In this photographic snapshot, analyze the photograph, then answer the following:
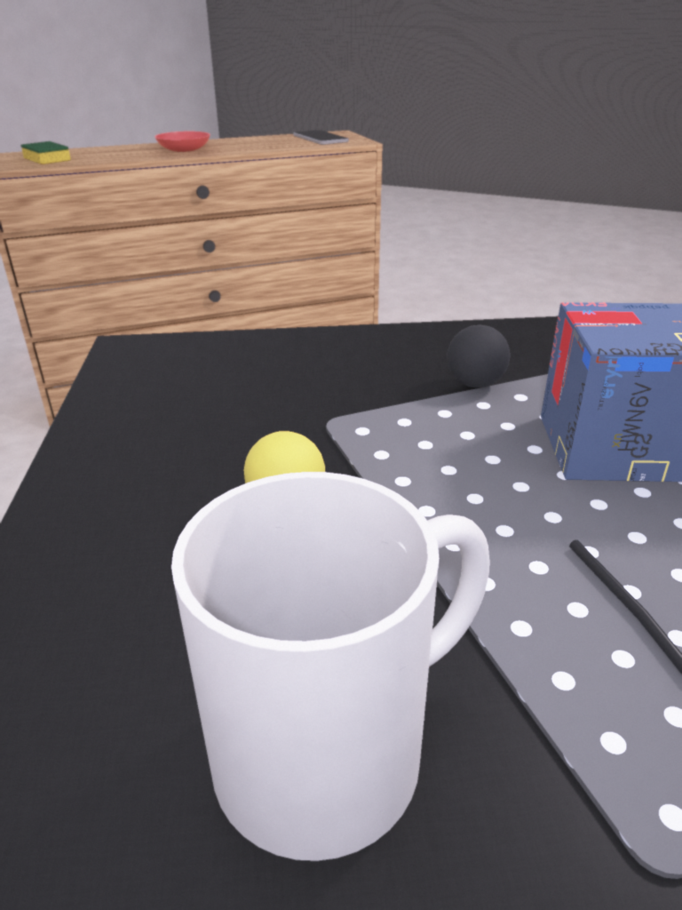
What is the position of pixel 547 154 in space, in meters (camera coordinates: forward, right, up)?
(3.407, 1.031, 1.502)

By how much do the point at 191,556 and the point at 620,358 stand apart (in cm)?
24.5

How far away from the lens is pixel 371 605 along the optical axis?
9.70 inches

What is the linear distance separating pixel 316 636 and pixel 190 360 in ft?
1.041

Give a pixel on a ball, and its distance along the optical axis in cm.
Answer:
(478, 355), 45.1 cm

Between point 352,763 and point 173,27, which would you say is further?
point 173,27

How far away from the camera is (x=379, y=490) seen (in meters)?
0.217

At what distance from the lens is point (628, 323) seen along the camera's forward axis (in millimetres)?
373

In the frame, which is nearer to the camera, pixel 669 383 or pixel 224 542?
pixel 224 542

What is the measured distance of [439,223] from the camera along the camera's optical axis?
10.345ft

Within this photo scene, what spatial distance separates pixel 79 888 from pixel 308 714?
4.13 inches

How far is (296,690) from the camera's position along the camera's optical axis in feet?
0.563

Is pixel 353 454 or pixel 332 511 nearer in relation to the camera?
pixel 332 511

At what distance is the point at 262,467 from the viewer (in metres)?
0.343

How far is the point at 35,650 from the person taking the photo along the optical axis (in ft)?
0.952

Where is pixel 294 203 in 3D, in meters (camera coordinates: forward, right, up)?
(1.537, -0.105, 0.565)

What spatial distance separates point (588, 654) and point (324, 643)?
16.2 cm

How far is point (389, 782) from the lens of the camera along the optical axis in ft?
0.686
